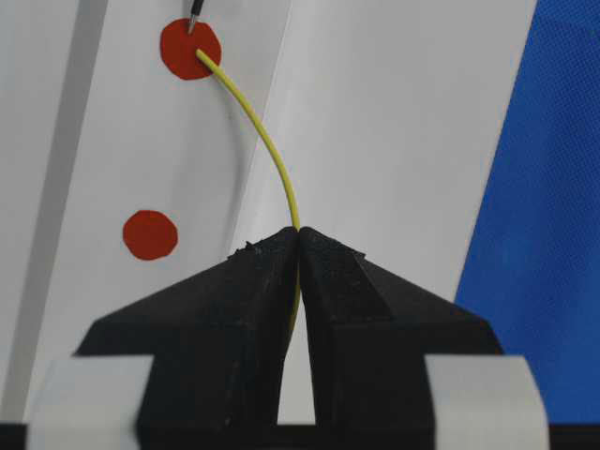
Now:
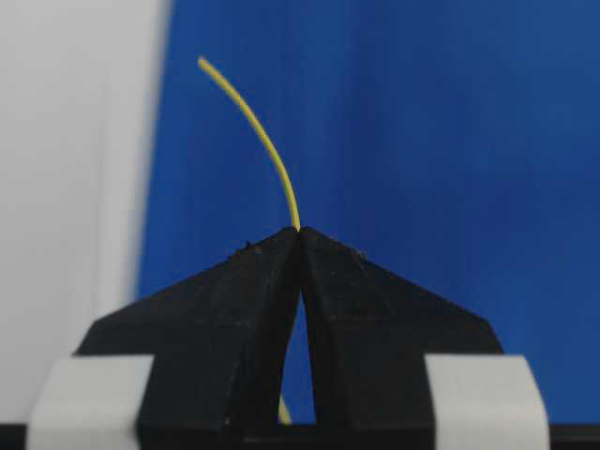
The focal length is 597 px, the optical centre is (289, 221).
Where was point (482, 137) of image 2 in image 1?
out of view
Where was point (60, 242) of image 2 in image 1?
hidden
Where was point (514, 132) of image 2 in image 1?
out of view
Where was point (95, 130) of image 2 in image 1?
hidden
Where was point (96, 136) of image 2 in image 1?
hidden
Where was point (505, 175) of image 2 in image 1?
out of view
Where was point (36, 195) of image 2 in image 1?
[303, 386]
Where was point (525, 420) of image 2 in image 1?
on the gripper
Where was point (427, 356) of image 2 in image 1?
on the gripper
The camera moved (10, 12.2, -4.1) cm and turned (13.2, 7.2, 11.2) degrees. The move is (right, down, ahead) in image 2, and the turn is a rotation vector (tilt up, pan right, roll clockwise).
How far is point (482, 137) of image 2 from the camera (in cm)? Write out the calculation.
Match in image 1: out of view, so can't triangulate
Estimated depth ≈ 27.7 cm
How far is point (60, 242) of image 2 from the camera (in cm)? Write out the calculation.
Match in image 1: hidden, so can't triangulate
Estimated depth ≈ 24.6 cm
